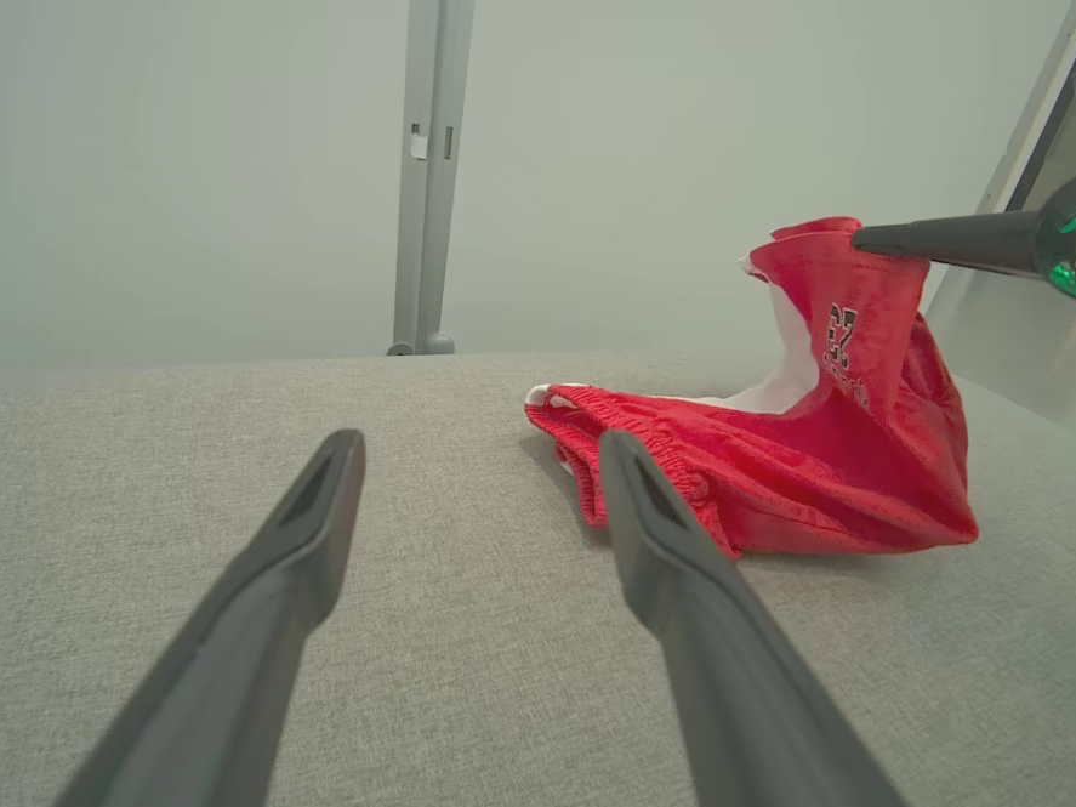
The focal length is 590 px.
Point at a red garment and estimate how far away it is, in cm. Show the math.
Position in the image: (827, 475)
Edges: (547, 432), (948, 373)
Span in pixels = √((948 − 547)² + (432 − 373)²) = 405 px
Actual span ≈ 18.7 cm
Distance = focal length × actual span ÷ span in pixels = 590 × 18.7 ÷ 405 = 27.2 cm
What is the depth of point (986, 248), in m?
0.235
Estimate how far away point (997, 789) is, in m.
0.207
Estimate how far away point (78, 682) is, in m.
0.197
